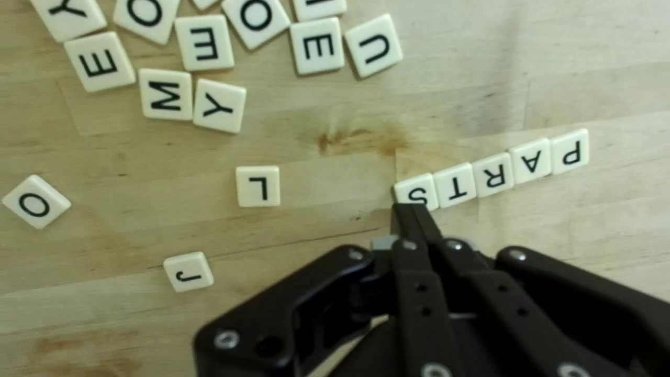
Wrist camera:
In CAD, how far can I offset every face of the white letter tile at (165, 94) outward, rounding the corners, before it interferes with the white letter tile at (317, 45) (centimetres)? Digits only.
4.1
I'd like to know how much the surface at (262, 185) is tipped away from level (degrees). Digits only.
2
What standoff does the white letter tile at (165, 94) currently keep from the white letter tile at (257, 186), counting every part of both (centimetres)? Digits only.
2.8
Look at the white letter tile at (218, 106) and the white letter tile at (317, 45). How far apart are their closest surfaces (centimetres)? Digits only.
2.2
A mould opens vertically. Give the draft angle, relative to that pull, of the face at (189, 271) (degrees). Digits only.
88
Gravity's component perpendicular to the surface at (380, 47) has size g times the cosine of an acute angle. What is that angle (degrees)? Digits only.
1
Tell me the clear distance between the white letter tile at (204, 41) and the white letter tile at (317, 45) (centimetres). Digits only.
2.3
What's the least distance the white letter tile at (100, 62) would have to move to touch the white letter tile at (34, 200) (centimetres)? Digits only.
4.5
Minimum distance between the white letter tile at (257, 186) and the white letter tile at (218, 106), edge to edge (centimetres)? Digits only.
1.6
